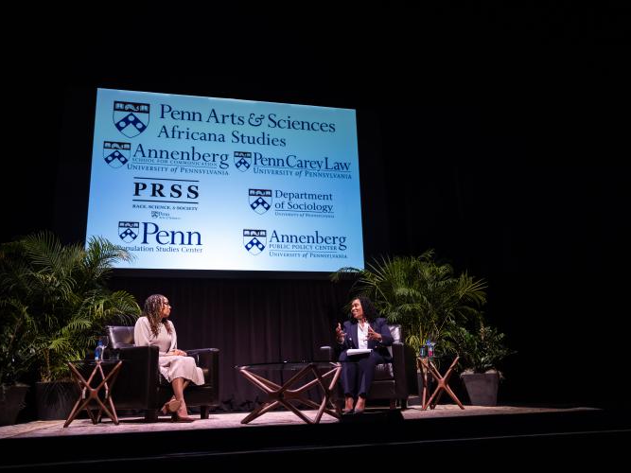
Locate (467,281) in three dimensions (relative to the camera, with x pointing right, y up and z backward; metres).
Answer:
(1.58, -0.47, -5.50)

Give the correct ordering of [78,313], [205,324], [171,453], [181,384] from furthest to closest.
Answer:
[205,324]
[78,313]
[181,384]
[171,453]

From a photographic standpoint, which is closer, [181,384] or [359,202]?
[181,384]

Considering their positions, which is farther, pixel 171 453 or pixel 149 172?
pixel 149 172

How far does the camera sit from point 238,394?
5.52 metres

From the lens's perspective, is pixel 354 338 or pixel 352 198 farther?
pixel 352 198

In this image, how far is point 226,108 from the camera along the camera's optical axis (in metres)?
5.99

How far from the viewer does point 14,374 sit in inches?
166

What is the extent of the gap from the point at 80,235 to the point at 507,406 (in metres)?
4.46

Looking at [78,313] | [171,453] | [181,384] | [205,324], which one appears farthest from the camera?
[205,324]

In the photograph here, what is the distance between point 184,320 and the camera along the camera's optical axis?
5518 mm

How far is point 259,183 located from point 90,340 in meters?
2.34

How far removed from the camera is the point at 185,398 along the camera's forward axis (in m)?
4.12

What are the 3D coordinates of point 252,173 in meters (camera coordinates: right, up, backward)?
(-0.70, 0.69, -5.81)

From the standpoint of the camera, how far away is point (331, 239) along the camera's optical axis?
230 inches

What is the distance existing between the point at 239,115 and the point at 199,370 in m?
3.05

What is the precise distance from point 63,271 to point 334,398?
2.69 m

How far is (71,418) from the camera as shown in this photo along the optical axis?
3.75 metres

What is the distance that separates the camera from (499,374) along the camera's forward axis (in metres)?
5.11

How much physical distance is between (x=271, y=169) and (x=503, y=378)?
3265mm

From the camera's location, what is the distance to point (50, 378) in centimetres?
467

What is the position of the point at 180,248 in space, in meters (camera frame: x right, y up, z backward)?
(-1.40, -0.12, -5.44)

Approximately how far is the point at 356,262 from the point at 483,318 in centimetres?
156
